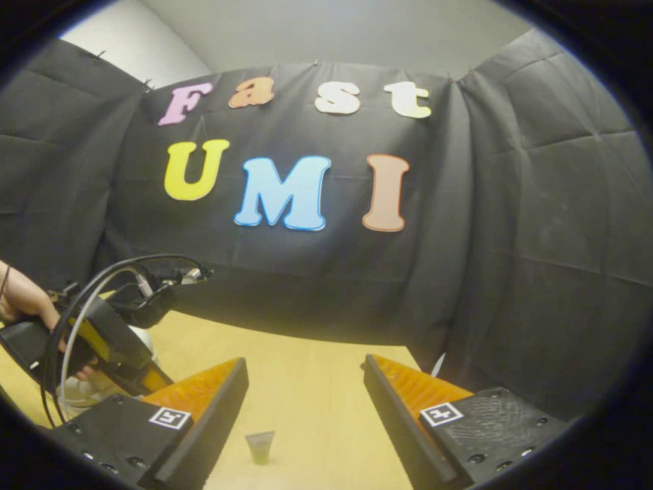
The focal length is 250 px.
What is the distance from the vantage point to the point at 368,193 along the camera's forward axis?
0.814m

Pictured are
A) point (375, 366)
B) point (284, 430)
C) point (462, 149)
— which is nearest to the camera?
point (375, 366)

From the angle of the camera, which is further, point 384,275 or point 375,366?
point 384,275

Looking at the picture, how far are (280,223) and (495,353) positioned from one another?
0.862m

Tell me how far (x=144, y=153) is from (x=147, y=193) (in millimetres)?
266

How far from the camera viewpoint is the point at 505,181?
0.598 metres

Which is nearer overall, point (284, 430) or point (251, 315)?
point (284, 430)

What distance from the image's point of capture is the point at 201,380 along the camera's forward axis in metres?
0.099

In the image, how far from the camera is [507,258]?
57.3 centimetres

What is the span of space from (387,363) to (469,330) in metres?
0.738

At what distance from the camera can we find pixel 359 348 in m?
0.652

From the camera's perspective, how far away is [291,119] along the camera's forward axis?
84.1 centimetres

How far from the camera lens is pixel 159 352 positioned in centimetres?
44.2

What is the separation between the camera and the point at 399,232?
806mm

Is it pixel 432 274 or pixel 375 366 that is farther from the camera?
pixel 432 274

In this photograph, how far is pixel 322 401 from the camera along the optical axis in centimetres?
39.6

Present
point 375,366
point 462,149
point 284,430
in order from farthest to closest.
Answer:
point 462,149 → point 284,430 → point 375,366

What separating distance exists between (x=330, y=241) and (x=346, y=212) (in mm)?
127

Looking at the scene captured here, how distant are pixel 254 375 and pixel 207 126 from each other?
1.097 meters

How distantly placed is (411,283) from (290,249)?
445 mm

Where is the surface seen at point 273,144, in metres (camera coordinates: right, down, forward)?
(-0.198, -0.445, 0.840)

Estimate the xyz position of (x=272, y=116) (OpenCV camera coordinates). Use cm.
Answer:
(-21.1, -60.8, 84.6)

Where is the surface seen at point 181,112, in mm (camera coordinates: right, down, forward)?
(-705, -766, 862)
